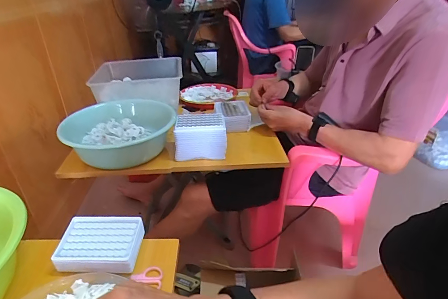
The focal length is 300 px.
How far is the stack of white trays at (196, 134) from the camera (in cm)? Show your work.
Edge pixels: (174, 137), (226, 137)
True size ≈ 13.8 cm
Apparent size = 226 - 174 = 52 px
Depth = focal length * true size / apparent size = 300 * 13.8 / 52 = 79.6 cm
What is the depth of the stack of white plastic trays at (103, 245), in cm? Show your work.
Edge pixels: (58, 244), (140, 246)
True size ≈ 14.4 cm
Apparent size = sqrt((140 - 58)^2 + (246 - 244)^2) = 82 px
Depth = focal length * true size / apparent size = 300 * 14.4 / 82 = 52.7 cm
